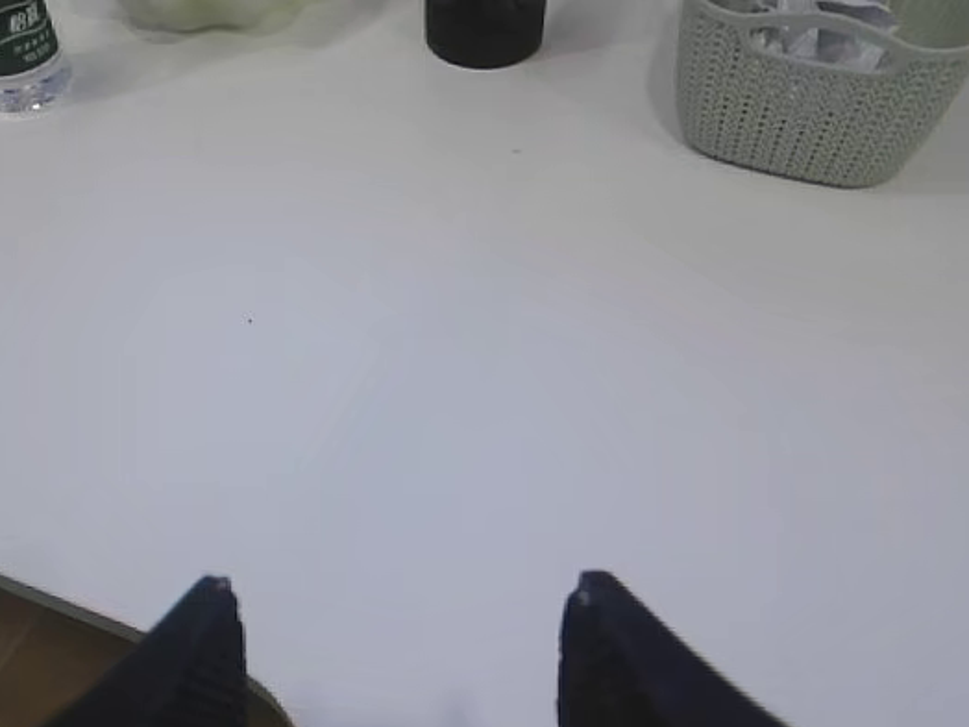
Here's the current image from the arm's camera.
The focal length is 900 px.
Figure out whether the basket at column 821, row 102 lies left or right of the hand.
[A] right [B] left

A

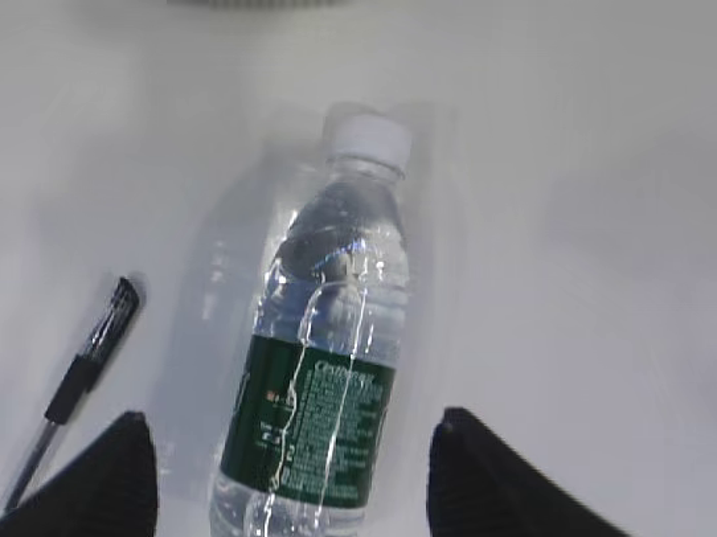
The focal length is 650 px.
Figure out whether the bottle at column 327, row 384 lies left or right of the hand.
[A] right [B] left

A

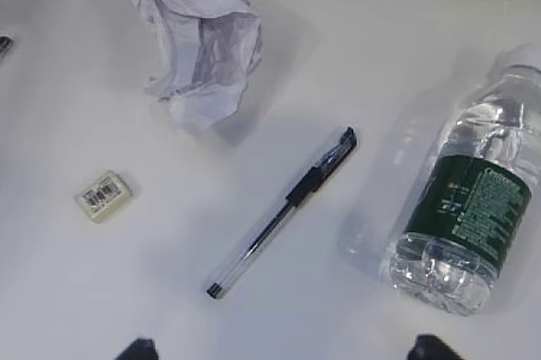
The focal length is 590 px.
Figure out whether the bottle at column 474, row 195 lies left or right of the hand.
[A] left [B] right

B

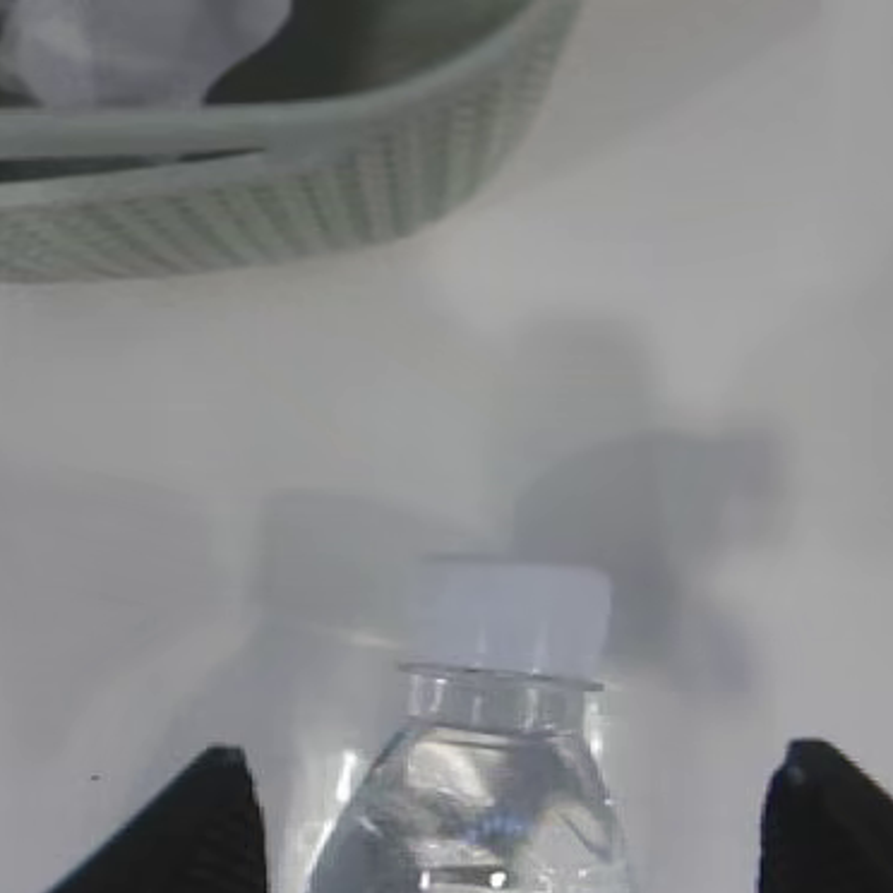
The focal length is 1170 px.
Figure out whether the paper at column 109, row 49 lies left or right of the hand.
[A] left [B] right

A

